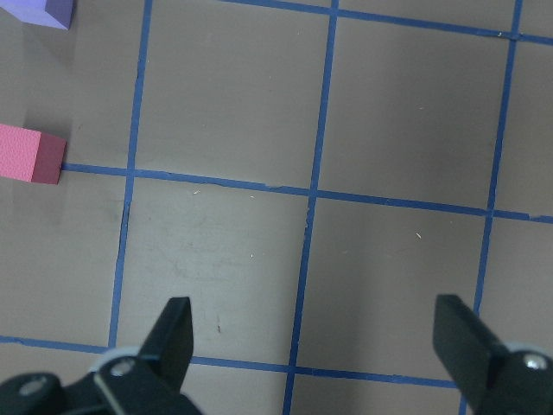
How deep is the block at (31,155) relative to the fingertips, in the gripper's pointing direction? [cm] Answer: 30.9 centimeters more.
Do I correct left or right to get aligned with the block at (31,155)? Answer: For the block at (31,155), it's left.
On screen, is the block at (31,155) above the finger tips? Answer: Yes.
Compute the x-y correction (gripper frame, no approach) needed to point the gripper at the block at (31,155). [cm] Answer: You'd move 30.7 centimeters to the left and 3.3 centimeters up.
